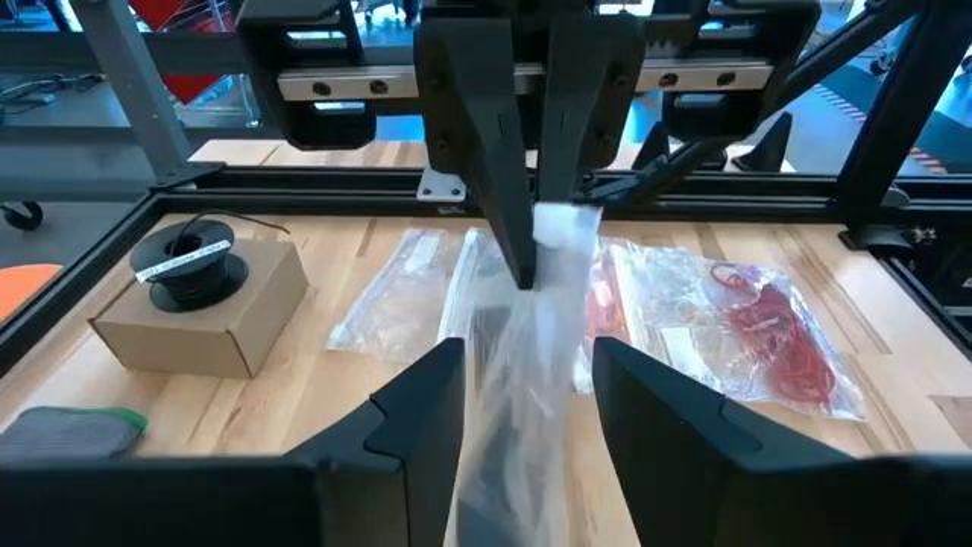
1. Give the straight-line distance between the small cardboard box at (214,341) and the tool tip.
30 centimeters.
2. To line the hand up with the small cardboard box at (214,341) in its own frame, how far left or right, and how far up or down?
Left 20 centimeters, then down 10 centimeters.
